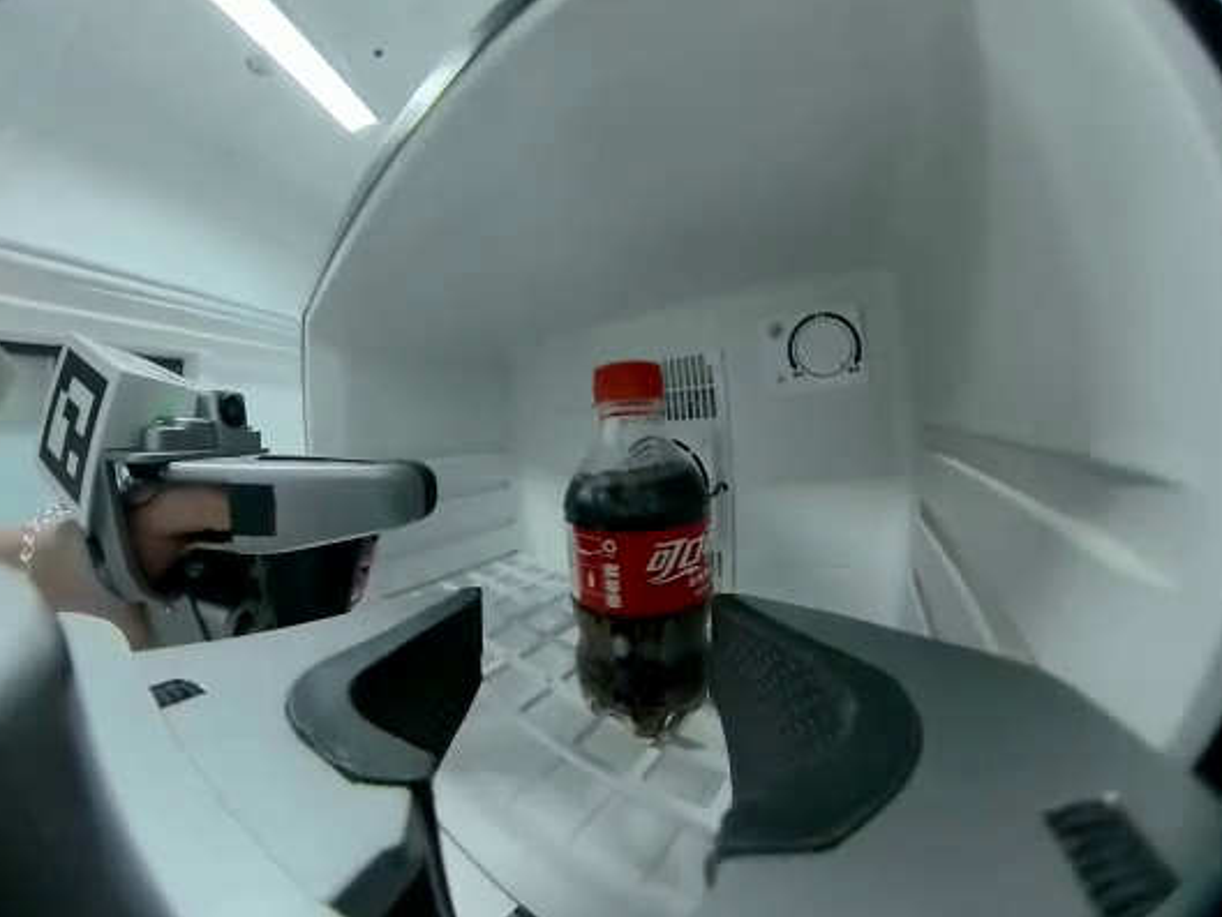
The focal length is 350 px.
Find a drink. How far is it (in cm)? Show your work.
Location: (634, 500)
Endpoints: (570, 551), (709, 547)
Size in the image = sqrt((709 - 570)**2 + (551 - 547)**2) = 139 px
Real size ~ 3.8 cm
Distance = focal length * real size / size in the image = 350 * 3.8 / 139 = 9.6 cm
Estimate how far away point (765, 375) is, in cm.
22.4
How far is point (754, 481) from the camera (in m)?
0.230
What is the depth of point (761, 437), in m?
0.227
